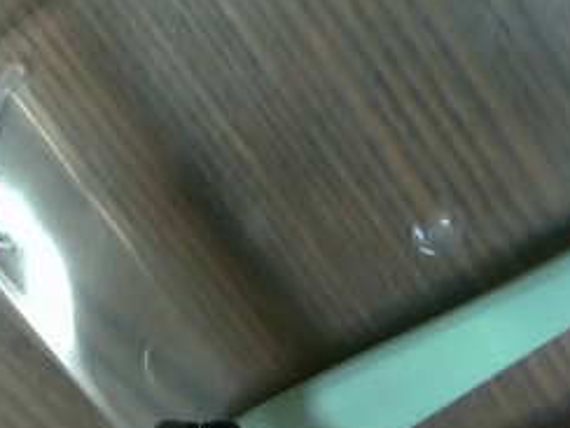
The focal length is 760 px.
### Which would the camera see as farther away: the surface at column 269, row 8 or the surface at column 19, row 307? Return JSON.
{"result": "surface at column 19, row 307"}

### Distance between the surface at column 269, row 8 and the surface at column 19, row 307 please
Answer in mm. Return JSON.
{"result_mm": 86}

### How far apart, point to point, are the surface at column 181, row 387 and the surface at column 386, row 391, in mm? Return JSON.
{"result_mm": 45}

### Where along the depth axis is the surface at column 66, row 368, counting from the camera, in mm? Return JSON.
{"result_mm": 170}

### Could you estimate how far the surface at column 181, row 387 is from the camera, in mm? Return JSON.
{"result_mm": 169}

### How far apart are the surface at column 143, row 146 and the surface at column 190, row 377 in real space, point to point, in mm? Return JSON.
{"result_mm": 54}

### Need depth of the surface at column 190, row 377 from the camera. Answer in mm. Return JSON.
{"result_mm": 168}

### Give me the range from the camera to the surface at column 143, row 146. Answer in mm. Return JSON.
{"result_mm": 150}

